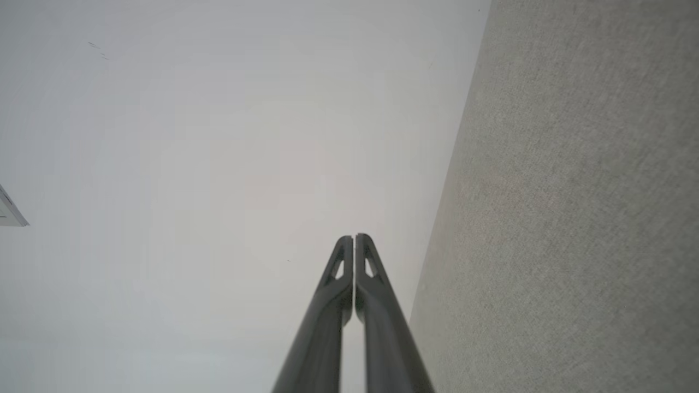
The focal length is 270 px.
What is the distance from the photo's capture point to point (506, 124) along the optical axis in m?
0.25

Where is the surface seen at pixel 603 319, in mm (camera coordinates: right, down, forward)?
(143, 70, 143)

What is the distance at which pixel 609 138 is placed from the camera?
142mm

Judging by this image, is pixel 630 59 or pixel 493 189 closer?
pixel 630 59

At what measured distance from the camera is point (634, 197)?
12.8 cm

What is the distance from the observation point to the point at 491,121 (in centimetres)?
27.7

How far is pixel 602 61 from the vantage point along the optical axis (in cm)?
14.5

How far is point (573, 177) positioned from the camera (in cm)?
16.6

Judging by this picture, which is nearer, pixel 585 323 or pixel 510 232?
pixel 585 323

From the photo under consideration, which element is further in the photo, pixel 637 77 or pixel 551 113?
pixel 551 113

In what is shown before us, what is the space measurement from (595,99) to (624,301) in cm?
11.3

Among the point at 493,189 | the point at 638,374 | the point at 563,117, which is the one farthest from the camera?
the point at 493,189

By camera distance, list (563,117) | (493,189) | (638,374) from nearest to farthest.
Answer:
(638,374) → (563,117) → (493,189)

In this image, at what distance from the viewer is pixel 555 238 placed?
0.18 meters

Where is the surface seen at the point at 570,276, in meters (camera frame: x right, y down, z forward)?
(0.142, 0.052, 0.166)

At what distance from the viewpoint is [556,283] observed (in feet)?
0.58

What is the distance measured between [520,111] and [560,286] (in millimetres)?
142

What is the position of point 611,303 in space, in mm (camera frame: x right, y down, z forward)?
(144, 59, 139)

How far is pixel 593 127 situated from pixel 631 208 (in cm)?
5.2

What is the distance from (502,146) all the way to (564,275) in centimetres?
12.8

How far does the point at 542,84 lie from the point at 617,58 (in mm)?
62

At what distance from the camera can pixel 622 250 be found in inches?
5.26

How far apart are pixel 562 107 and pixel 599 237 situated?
89mm
